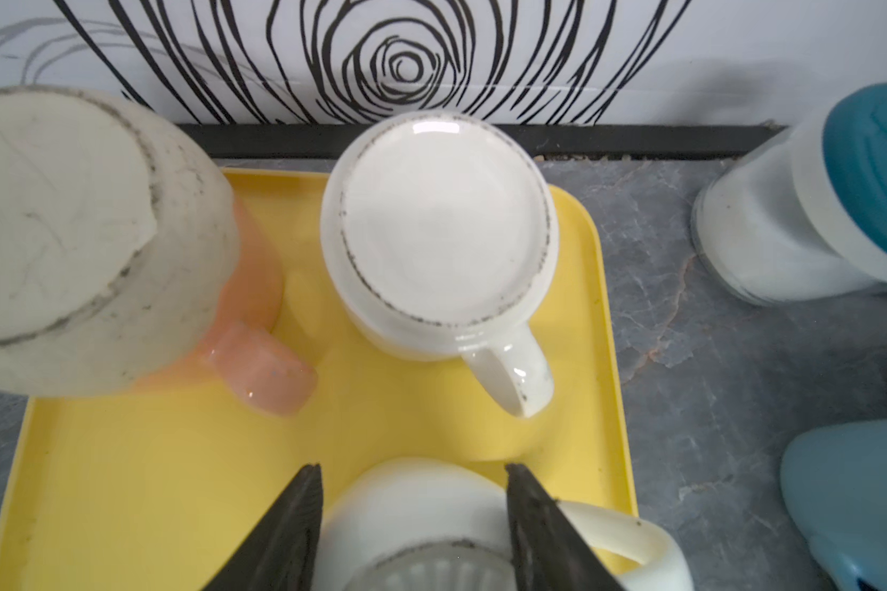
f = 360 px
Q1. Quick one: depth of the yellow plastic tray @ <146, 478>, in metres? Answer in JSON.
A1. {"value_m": 0.159}

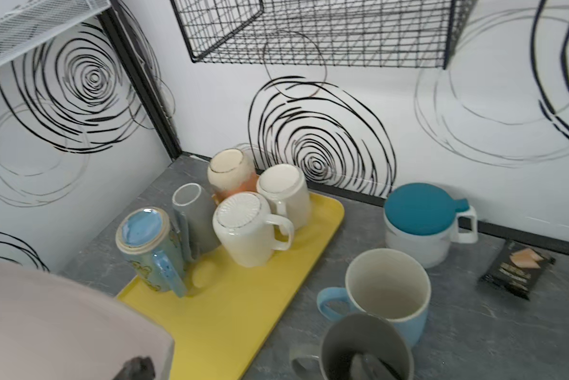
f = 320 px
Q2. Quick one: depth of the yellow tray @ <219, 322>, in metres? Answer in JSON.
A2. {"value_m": 0.474}

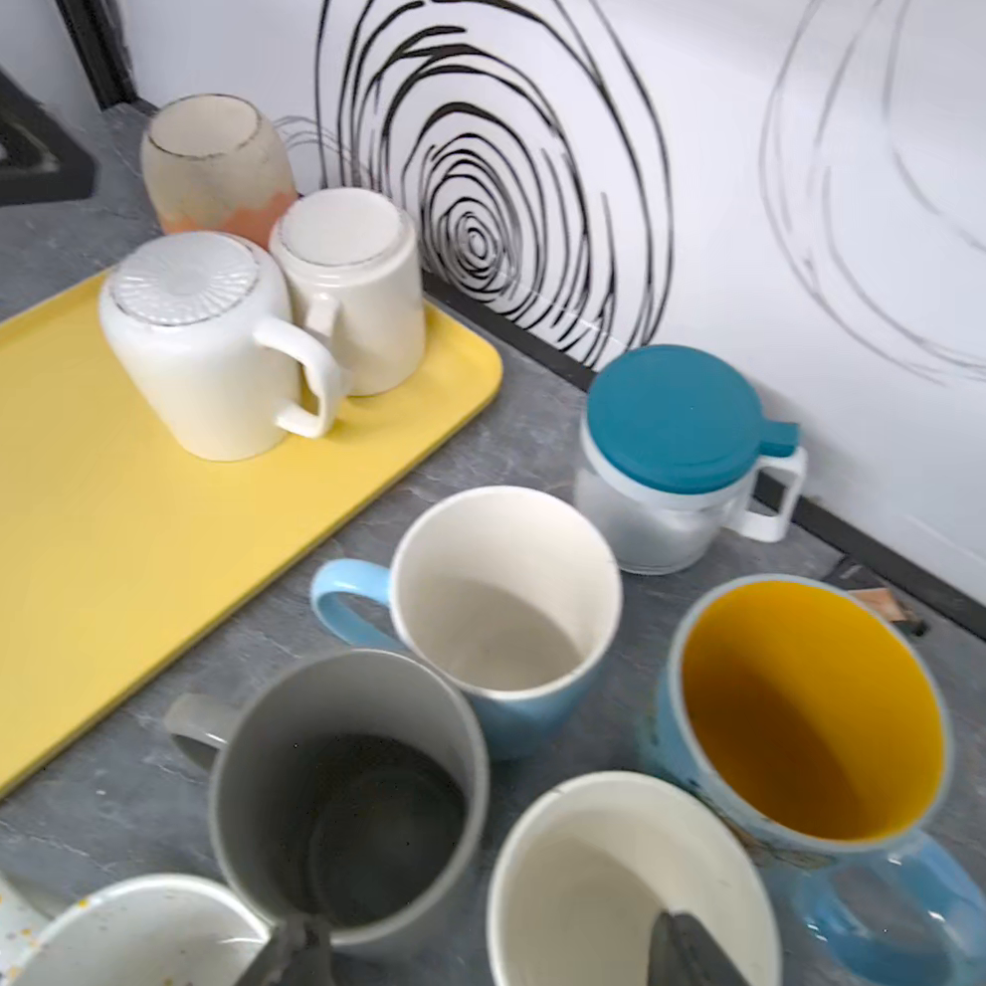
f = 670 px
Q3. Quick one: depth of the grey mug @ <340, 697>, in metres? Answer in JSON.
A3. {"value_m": 0.235}

